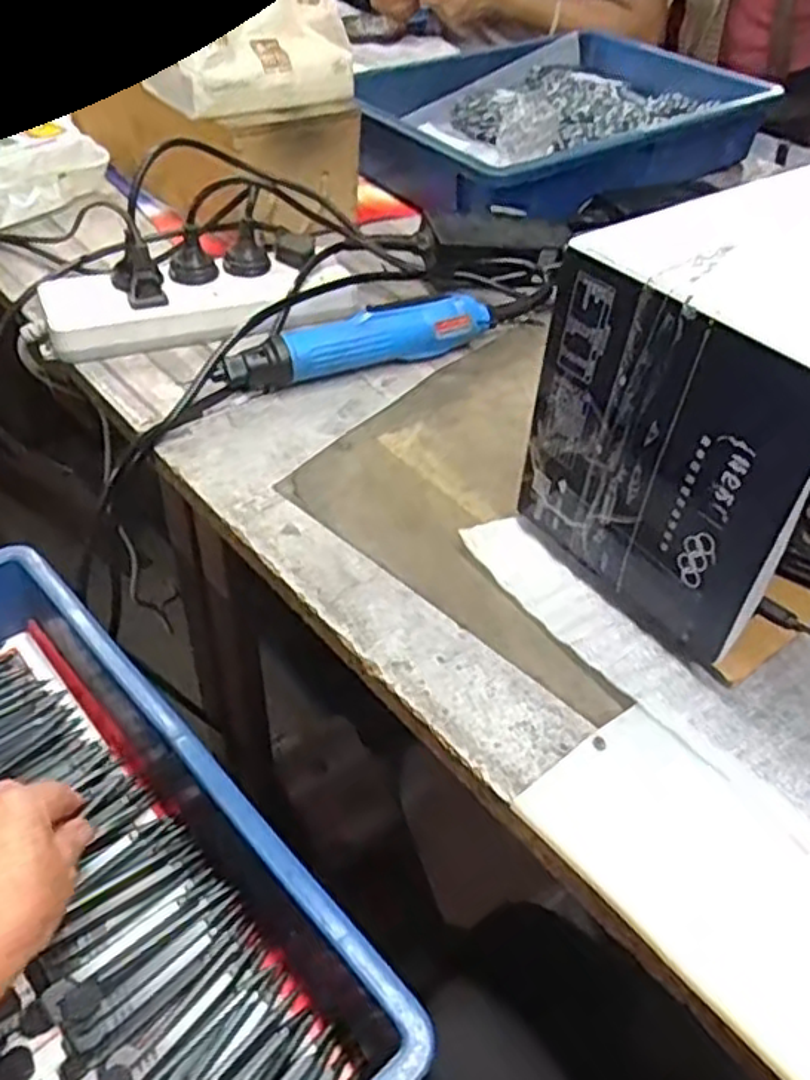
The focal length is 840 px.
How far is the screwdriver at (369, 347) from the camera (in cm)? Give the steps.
Opposite edges: (214, 373), (491, 318)
Physical size across the view ≈ 20.2 cm
Size in the image = √((491 − 214)² + (373 − 318)²) = 282 px
Depth = focal length × physical size ÷ size in the image = 840 × 20.2 ÷ 282 = 60.2 cm
